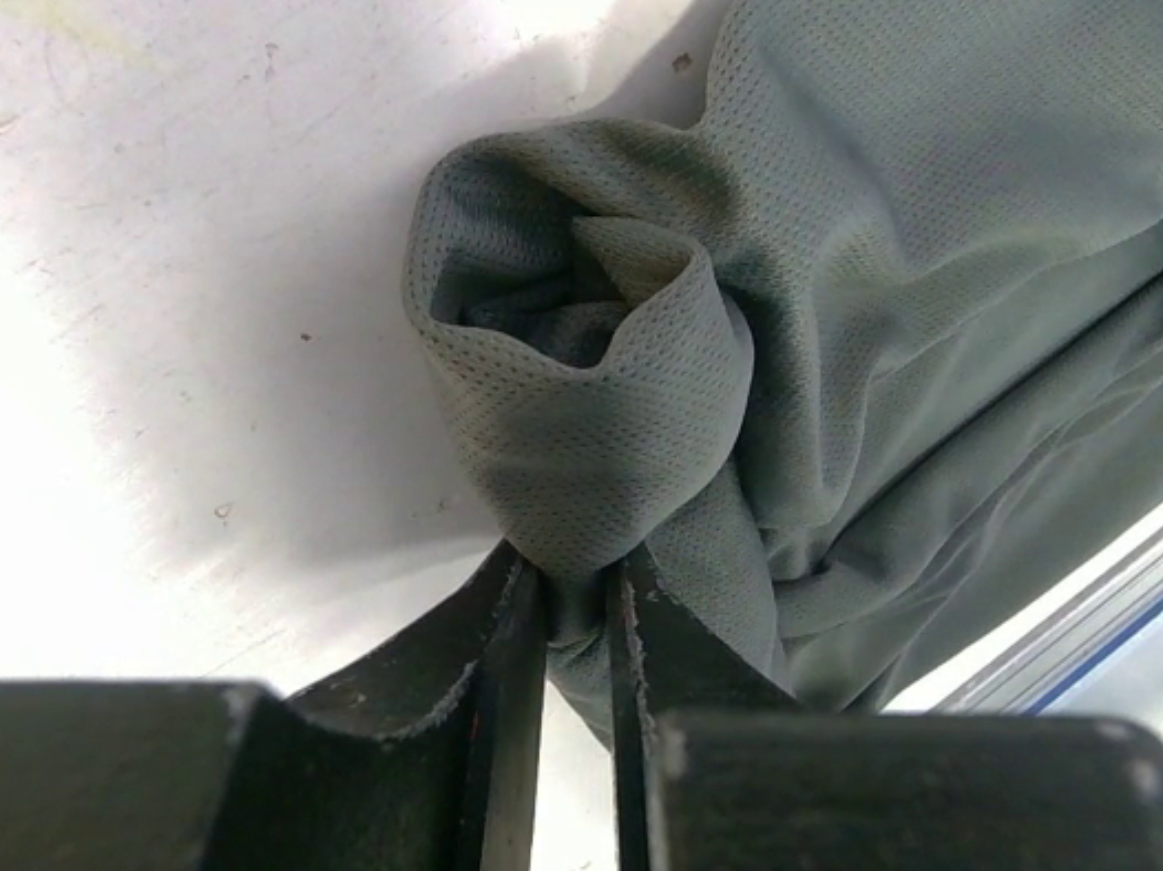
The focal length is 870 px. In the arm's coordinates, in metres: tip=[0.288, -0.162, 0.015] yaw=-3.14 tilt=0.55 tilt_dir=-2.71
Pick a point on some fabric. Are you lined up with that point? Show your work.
Fabric: at (867, 343)
Going straight down, the gripper lands at: (559, 511)
Offset right in the picture ≈ 0.059 m
Offset up in the picture ≈ 0.023 m
Picture right, in the arm's axes = (cos(yaw), sin(yaw)) = (cos(-3.14), sin(-3.14)) = (-1.000, -0.002)
Picture up, in the arm's axes = (-sin(yaw), cos(yaw)) = (0.002, -1.000)
Move = offset right × picture right + offset up × picture up = 0.059 × (-1.000, -0.002) + 0.023 × (0.002, -1.000) = (-0.059, -0.023) m
New position = tip + move = (0.288, -0.162) + (-0.059, -0.023) = (0.229, -0.185) m
Length of the move = √((-0.059)² + (-0.023)²) = 0.063 m
Lined up (within 0.02 m)? 0.063 ≥ 0.02, so no
